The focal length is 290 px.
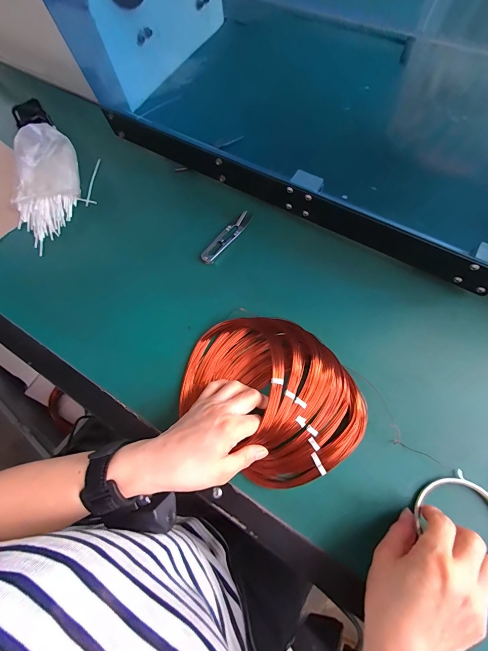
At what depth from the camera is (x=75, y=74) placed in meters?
0.516

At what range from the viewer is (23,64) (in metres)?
0.521

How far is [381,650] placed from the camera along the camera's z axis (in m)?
0.217

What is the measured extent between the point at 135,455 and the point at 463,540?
29.0 cm

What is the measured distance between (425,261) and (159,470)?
0.400m

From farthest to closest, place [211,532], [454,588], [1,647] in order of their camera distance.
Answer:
1. [211,532]
2. [454,588]
3. [1,647]

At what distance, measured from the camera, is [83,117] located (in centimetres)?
50.9

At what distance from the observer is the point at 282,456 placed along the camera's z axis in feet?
1.001

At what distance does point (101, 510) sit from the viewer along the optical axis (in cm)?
25.4

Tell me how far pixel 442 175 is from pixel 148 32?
535 millimetres

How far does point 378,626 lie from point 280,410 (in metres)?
0.176

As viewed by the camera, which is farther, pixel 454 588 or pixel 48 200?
pixel 48 200

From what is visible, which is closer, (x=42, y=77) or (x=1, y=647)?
(x=1, y=647)

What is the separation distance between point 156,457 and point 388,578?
0.214 meters

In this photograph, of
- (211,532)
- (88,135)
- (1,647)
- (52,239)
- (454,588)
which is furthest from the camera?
(88,135)

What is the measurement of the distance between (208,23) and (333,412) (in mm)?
770

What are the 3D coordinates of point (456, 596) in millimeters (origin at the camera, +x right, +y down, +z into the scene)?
(157, 200, 216)

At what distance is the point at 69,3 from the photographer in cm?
40.6

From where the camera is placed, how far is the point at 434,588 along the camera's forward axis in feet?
0.712

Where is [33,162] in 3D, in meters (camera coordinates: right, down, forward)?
(-0.341, -0.264, 0.473)

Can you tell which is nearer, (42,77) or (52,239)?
(52,239)

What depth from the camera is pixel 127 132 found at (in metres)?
0.479

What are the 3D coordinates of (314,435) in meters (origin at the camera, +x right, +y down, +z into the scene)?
(0.074, 0.116, 0.307)
